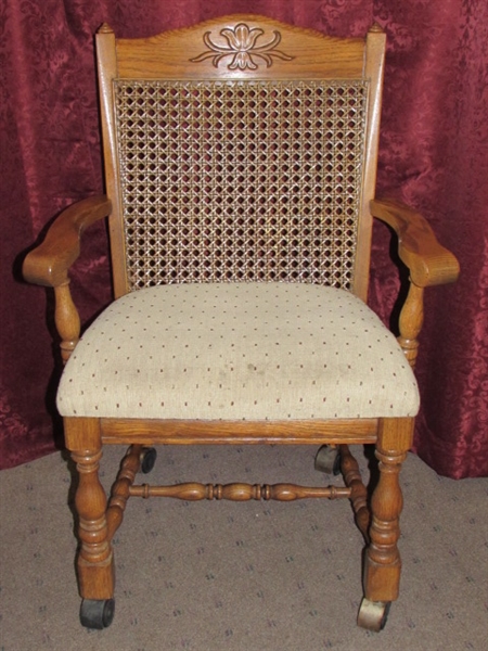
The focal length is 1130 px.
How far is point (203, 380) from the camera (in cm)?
168.1
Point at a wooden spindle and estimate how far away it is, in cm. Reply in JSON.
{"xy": [240, 490], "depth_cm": 195.4}
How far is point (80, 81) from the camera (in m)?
2.115
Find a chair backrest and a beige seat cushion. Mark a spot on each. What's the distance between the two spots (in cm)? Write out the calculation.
Chair backrest: pixel (240, 153), depth ≈ 202.6 cm
Beige seat cushion: pixel (236, 355), depth ≈ 170.6 cm
Offset in the image plane ≈ 35.4 cm
Depth offset = 202.6 − 170.6 = 32.0 cm
Straight-line distance = √(offset in the image plane² + depth offset²) = √(35.4² + 32.0²) = 47.7 cm
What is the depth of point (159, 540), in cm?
207.6
